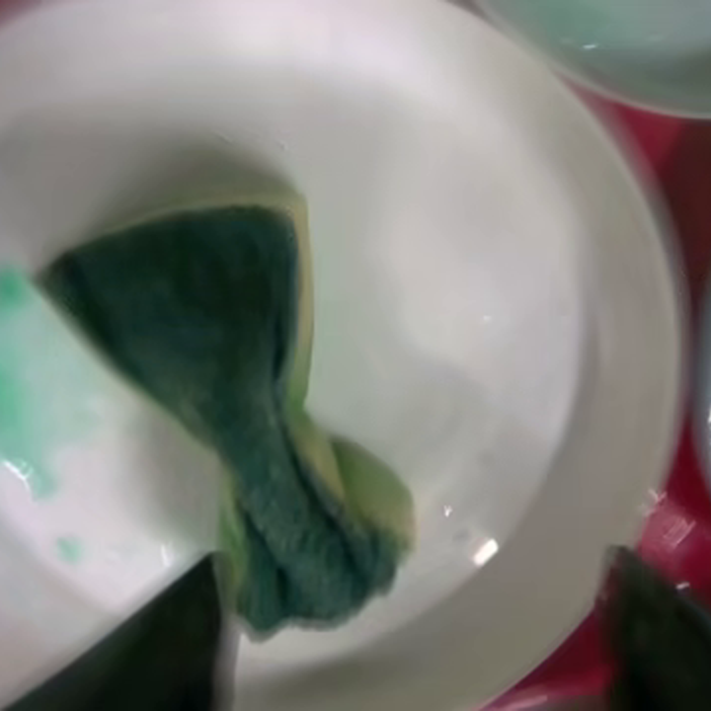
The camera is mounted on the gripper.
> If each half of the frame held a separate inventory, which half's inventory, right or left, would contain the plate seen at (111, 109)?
left
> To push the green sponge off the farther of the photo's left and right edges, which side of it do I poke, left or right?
left
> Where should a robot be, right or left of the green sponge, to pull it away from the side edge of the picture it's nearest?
right
